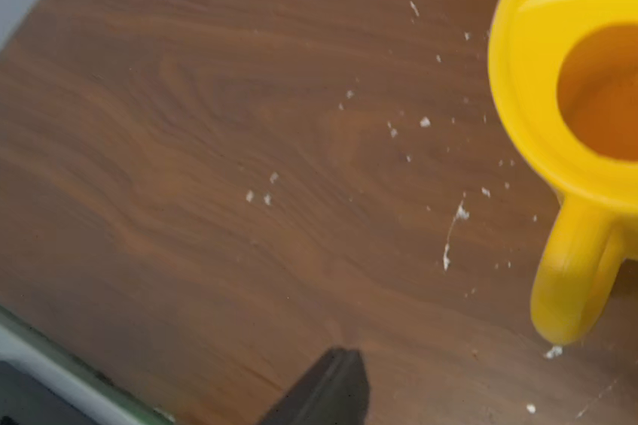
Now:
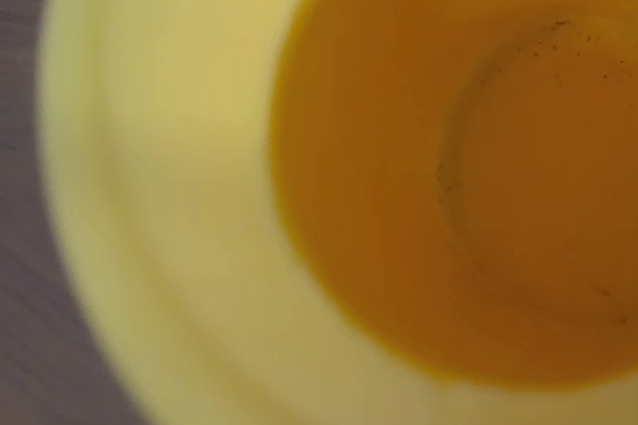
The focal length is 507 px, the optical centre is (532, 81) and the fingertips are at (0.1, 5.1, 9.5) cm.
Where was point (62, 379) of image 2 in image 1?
[327, 229]
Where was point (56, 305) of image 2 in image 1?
[325, 189]
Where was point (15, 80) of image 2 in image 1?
[304, 57]
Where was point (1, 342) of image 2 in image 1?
[294, 204]
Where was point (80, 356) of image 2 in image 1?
[338, 218]
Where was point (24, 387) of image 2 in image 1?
[306, 231]
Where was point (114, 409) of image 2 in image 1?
[355, 249]
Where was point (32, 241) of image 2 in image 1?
[312, 152]
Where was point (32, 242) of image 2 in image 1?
[311, 152]
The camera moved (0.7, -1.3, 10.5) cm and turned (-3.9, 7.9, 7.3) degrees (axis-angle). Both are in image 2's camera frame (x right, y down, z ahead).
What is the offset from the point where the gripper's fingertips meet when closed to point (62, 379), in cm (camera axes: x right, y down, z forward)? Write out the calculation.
In image 1: (327, 229)
Lens distortion: small
Without the rotation = (327, 229) rotated by (3.9, -7.9, -7.3) degrees = (266, 231)
Parallax in x = 266 - 62 = 204 px
Pixels from centre = 266 - 532 = -266 px
Depth = (focal length · move right - pixels from centre · move ahead) / parallax = (507 · 0.7 - (-266) · 10.5) / 204 = (354.9 - (-2793)) / 204 = 3147.9 / 204 = 15.4 cm
Right of the camera ≈ -14.4 cm
Down from the camera ≈ 8.5 cm
From the fingertips = (right, down, depth) - fingertips = (-14.4, 8.5, 15.4) - (0.1, 5.1, 9.5) = (-14.5, 3.4, 5.9) cm
Between the fingers? no
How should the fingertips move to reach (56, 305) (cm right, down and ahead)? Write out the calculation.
In image 1: (325, 189)
Lens distortion: small
Without the rotation = (325, 189) rotated by (3.9, -7.9, -7.3) degrees = (256, 191)
Parallax in x = 256 - 56 = 200 px
Pixels from centre = 256 - 532 = -276 px
Depth = (focal length · move right - pixels from centre · move ahead) / parallax = (507 · 0.7 - (-276) · 10.5) / 200 = (354.9 - (-2898)) / 200 = 3252.9 / 200 = 16.3 cm
Right of the camera ≈ -15.4 cm
Down from the camera ≈ 6.8 cm
From the fingertips = (right, down, depth) - fingertips = (-15.4, 6.8, 16.3) - (0.1, 5.1, 9.5) = (-15.5, 1.7, 6.8) cm
Between the fingers? no
